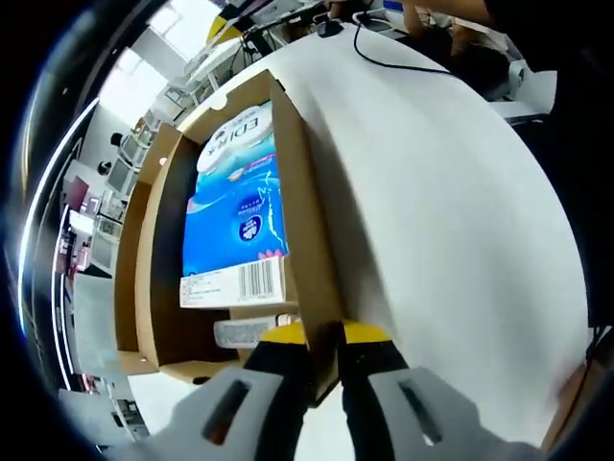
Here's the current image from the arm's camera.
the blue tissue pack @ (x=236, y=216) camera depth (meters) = 0.15
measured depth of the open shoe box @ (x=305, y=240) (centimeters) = 12
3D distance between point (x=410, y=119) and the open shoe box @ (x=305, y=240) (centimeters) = 19
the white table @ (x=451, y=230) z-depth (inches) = 6
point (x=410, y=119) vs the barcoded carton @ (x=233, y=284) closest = barcoded carton @ (x=233, y=284)
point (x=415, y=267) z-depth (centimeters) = 15
